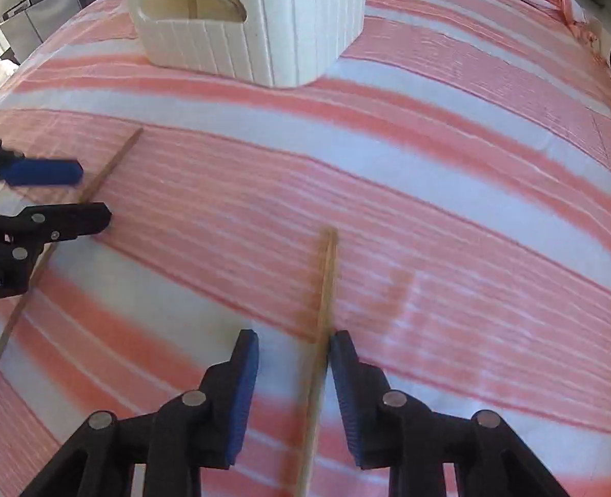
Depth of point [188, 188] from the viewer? Around 6.1 in
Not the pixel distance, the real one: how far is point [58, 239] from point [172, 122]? Around 4.0 in
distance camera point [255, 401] Around 4.5 in
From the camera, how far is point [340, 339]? Around 4.4 in
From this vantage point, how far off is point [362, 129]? Around 6.6 in
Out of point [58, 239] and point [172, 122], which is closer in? Point [58, 239]
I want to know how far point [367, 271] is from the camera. Around 5.3 in
